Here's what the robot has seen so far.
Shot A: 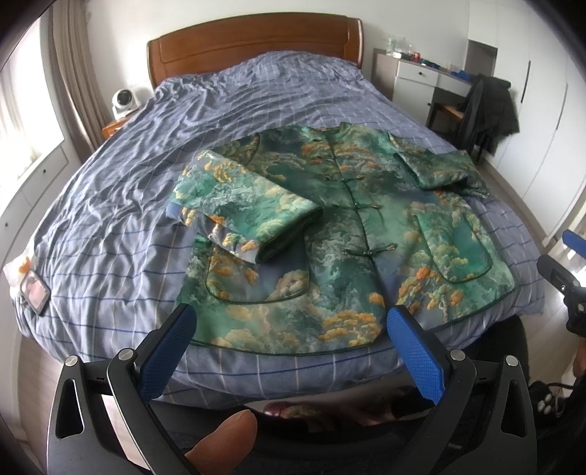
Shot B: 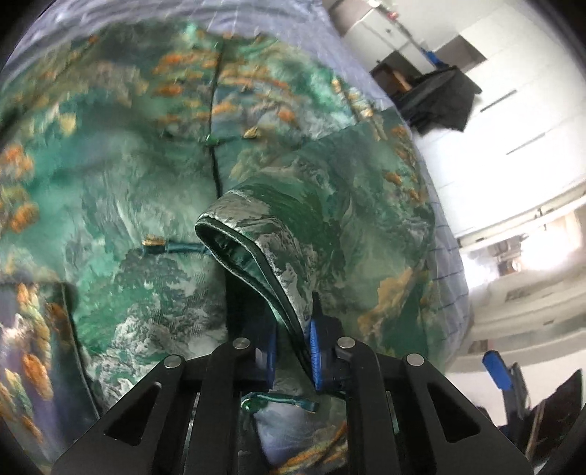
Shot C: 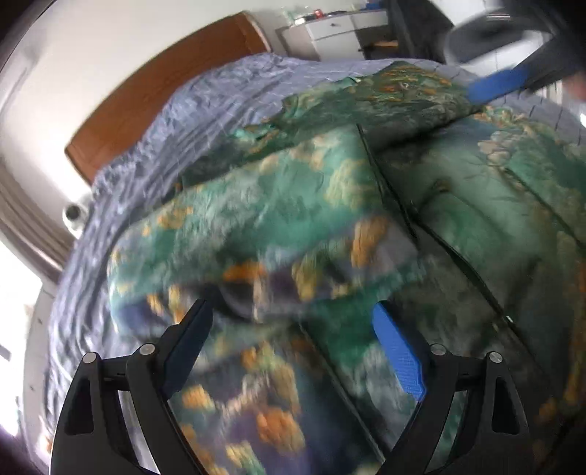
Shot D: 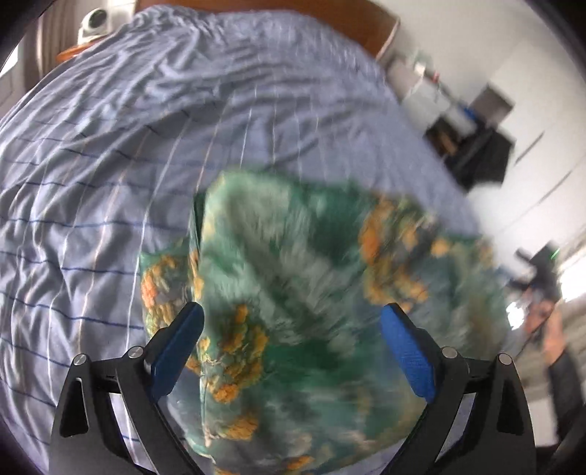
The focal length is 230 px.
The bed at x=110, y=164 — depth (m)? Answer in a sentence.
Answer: The depth is 0.192 meters.
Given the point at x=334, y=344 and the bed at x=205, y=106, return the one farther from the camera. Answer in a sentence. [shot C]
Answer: The more distant is the bed at x=205, y=106.
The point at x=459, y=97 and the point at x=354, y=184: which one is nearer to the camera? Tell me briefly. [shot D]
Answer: the point at x=354, y=184
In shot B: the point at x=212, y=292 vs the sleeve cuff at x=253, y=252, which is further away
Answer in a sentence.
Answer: The point at x=212, y=292 is deeper.
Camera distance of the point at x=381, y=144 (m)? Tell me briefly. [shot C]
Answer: 0.207 meters or so.
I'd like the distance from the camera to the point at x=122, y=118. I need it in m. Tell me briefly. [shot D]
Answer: Estimated at 0.258 meters.
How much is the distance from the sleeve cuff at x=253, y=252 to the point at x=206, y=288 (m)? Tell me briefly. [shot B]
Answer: Around 0.058 meters, point to point.
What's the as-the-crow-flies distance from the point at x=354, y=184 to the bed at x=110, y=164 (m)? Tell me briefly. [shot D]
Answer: Approximately 0.373 meters.
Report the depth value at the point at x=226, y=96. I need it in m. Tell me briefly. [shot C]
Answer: Looks like 1.015 meters.
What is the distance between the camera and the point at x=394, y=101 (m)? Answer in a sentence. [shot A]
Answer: The camera is 1.500 meters from the point at x=394, y=101.
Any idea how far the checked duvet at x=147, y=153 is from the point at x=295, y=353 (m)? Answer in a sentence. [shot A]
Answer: I'd say 0.732 meters.
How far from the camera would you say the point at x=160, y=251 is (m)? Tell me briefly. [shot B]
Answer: 0.119 meters.
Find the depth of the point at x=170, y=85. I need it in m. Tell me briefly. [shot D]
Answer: Depth: 0.325 meters.
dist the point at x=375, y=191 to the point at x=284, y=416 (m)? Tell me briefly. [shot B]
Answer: Estimated: 0.209 meters.
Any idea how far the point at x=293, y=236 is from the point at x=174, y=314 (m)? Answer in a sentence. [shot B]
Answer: My estimate is 0.080 meters.
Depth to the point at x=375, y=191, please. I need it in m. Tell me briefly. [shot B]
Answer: Depth: 0.209 meters.
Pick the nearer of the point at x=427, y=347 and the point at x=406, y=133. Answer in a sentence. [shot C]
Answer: The point at x=427, y=347 is closer to the camera.
